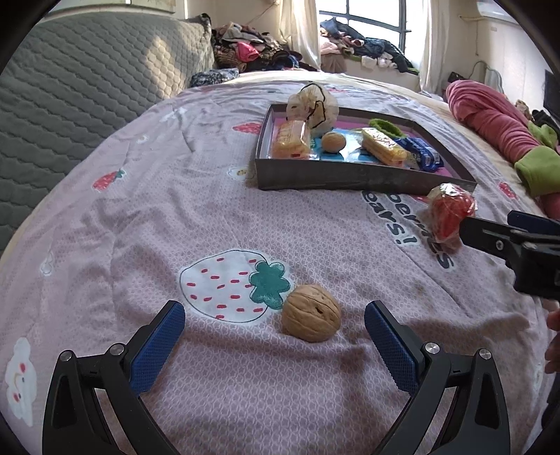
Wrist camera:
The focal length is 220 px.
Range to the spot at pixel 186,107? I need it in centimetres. roughly 46.3 cm
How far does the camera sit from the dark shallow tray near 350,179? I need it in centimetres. roughly 21.3 cm
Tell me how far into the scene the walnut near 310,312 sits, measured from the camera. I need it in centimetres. roughly 10.8 cm
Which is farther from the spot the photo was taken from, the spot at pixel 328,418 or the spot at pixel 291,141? the spot at pixel 291,141
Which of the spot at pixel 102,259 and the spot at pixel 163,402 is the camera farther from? the spot at pixel 102,259
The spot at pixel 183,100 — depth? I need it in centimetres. roughly 52.9 cm
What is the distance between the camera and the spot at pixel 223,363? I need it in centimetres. roughly 10.4 cm
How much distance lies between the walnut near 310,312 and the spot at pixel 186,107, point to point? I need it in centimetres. roughly 58.9 cm
